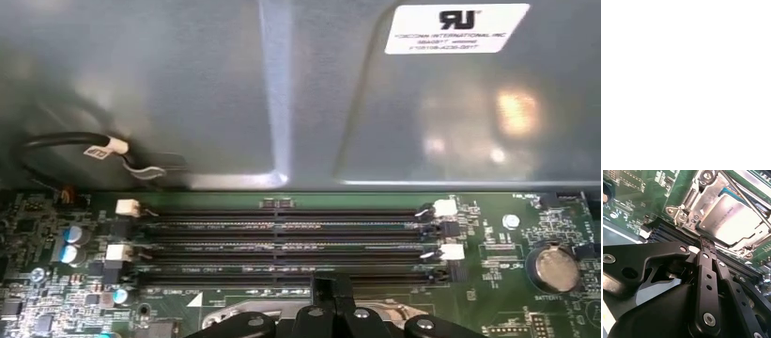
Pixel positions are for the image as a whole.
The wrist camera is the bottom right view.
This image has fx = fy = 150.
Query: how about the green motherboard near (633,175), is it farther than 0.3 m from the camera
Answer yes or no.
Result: No
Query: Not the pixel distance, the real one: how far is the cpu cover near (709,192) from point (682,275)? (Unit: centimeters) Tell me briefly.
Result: From the cpu cover near (709,192) to point (682,275) it is 6.4 cm.
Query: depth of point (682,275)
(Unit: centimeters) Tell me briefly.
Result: The depth of point (682,275) is 11.2 cm.
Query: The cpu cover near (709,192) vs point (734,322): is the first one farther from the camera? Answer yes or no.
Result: Yes
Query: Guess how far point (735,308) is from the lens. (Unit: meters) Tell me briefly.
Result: Relative to the camera, point (735,308) sits at a depth of 0.076 m.
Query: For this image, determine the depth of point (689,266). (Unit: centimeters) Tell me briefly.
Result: Point (689,266) has a depth from the camera of 11.3 cm.
